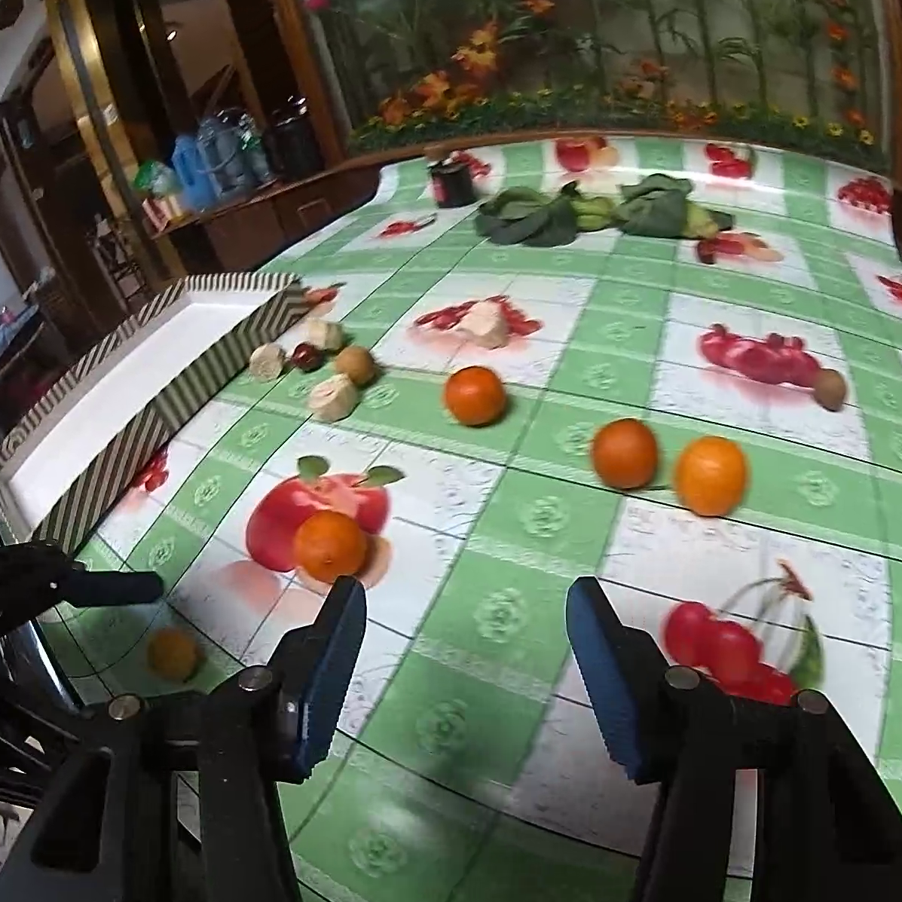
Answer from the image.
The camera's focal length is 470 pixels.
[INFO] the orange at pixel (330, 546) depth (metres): 0.19
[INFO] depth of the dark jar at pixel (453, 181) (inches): 21
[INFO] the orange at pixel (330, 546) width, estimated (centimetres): 3
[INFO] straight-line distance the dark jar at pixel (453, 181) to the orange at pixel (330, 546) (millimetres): 535
